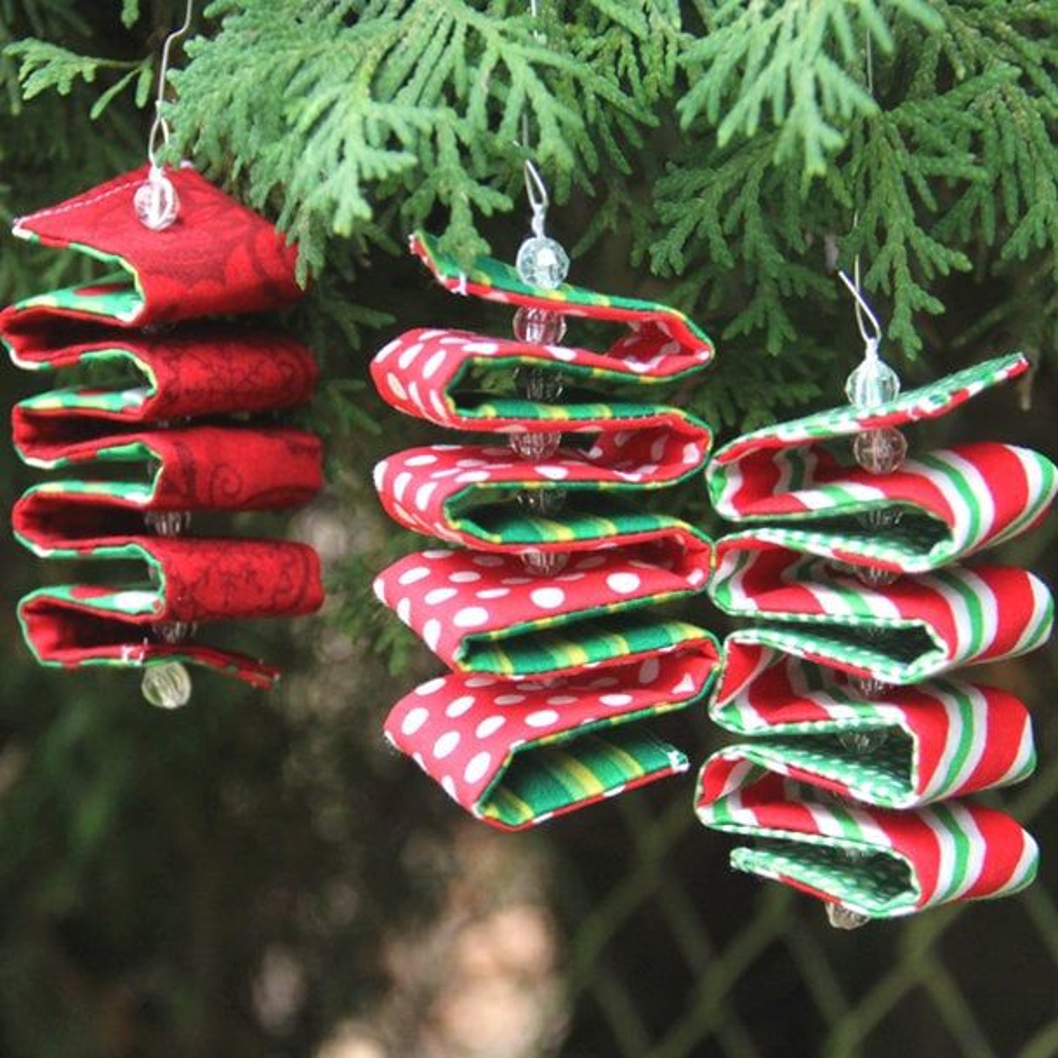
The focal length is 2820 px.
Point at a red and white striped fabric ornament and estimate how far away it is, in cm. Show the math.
Pixel: (869, 648)
Opposite edges: (869, 914), (885, 403)
Apparent size = √((885 − 869)² + (914 − 403)²) = 511 px
Physical size ≈ 7.8 cm
Depth = focal length × physical size / apparent size = 2820 × 7.8 / 511 = 43.0 cm
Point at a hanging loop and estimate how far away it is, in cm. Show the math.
Pixel: (864, 313)
Opposite edges: (857, 257), (876, 355)
Apparent size = √((876 − 857)² + (355 − 257)²) = 100 px
Physical size ≈ 1.8 cm
Depth = focal length × physical size / apparent size = 2820 × 1.8 / 100 = 50.8 cm
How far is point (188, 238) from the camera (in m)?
0.487
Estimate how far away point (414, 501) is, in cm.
44.0
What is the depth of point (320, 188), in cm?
41.8
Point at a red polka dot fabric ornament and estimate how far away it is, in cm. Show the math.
Pixel: (544, 544)
Opposite edges: (544, 242), (549, 815)
Apparent size = √((549 − 544)² + (815 − 242)²) = 573 px
Physical size ≈ 9.1 cm
Depth = focal length × physical size / apparent size = 2820 × 9.1 / 573 = 44.8 cm
